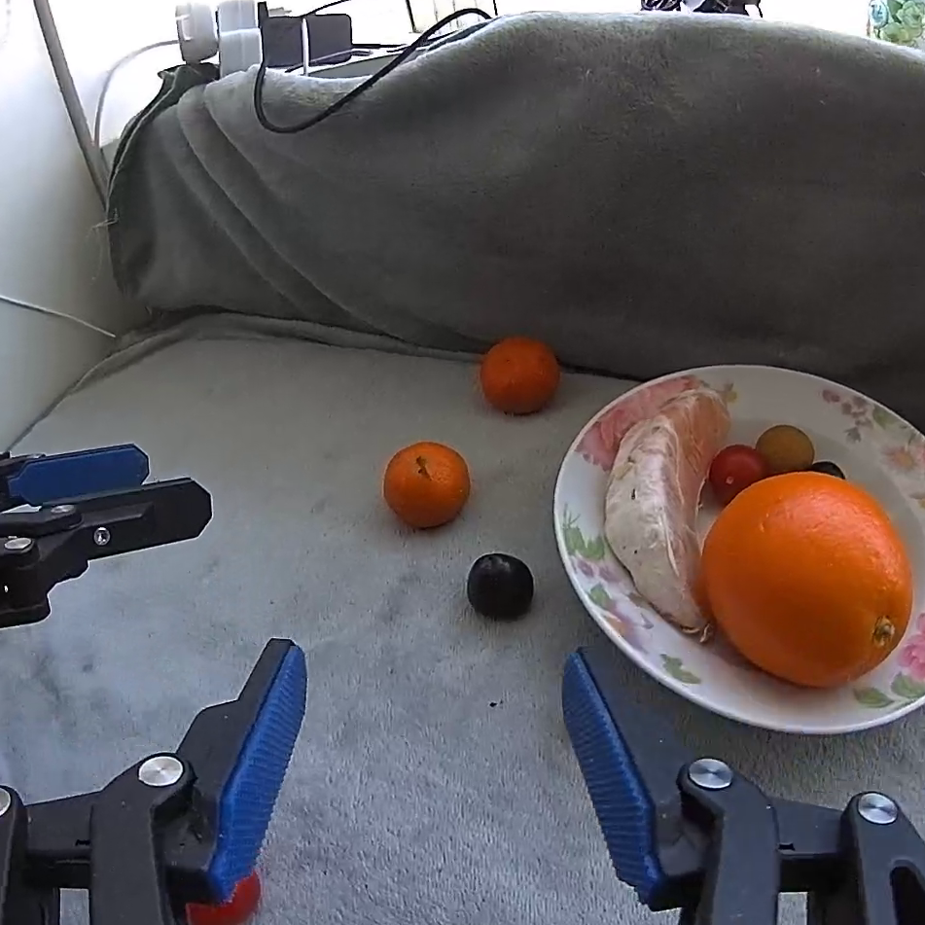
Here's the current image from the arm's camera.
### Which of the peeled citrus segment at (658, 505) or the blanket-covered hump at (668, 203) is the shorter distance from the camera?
Looks like the peeled citrus segment.

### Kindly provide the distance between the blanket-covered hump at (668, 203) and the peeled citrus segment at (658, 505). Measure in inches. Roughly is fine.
Just about 6 inches.

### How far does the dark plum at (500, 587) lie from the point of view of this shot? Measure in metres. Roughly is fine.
I'd say 0.21 metres.

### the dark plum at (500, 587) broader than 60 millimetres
nope

